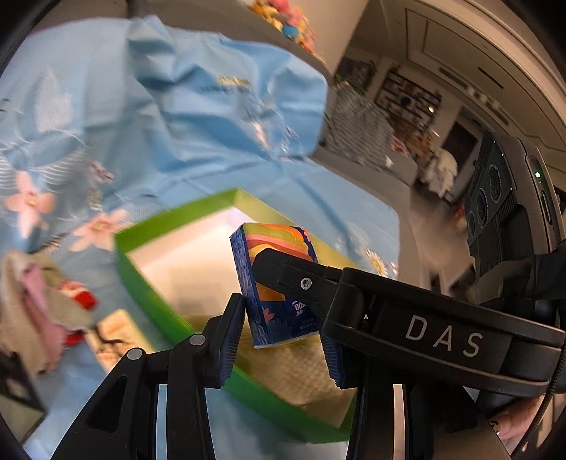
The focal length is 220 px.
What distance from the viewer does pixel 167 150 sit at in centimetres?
34.3

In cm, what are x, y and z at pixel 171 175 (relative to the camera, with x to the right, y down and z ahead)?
(-22.0, -13.2, 38.4)

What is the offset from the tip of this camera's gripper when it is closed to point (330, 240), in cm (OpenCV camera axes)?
(9.1, -3.6, 25.9)

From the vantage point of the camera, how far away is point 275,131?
583 mm

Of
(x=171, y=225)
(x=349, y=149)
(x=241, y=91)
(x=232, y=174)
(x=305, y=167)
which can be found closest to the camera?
(x=171, y=225)

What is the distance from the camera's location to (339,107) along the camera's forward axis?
3.426 ft

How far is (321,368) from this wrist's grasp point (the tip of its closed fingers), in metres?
0.112

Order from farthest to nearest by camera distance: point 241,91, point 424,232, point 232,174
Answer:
point 424,232
point 232,174
point 241,91

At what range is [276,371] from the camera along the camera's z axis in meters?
0.174

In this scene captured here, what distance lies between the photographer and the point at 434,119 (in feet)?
9.587

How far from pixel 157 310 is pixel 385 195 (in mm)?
901

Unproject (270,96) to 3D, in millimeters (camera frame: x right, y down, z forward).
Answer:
(-27, -366, 463)

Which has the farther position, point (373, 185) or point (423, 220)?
point (423, 220)

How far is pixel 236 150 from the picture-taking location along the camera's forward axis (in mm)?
490

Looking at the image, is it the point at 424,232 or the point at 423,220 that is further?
the point at 423,220

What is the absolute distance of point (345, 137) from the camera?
3.453 feet

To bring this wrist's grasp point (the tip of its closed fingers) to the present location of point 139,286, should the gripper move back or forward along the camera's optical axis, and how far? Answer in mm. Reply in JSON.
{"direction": "forward", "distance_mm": 26}

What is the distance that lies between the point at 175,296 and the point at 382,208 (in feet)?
1.997

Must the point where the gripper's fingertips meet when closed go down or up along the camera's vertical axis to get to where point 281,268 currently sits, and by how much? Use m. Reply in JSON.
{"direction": "up", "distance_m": 0.023}

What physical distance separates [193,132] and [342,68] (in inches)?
164.85

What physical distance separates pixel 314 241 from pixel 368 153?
40.70 inches

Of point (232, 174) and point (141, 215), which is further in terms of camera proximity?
point (232, 174)

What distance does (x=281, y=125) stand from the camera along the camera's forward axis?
0.573m

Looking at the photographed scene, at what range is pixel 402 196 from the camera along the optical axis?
3.048 ft

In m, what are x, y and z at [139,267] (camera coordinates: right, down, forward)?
(-0.164, 0.031, 0.214)

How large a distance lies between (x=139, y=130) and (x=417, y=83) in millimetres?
4794

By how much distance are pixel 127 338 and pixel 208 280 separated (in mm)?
127
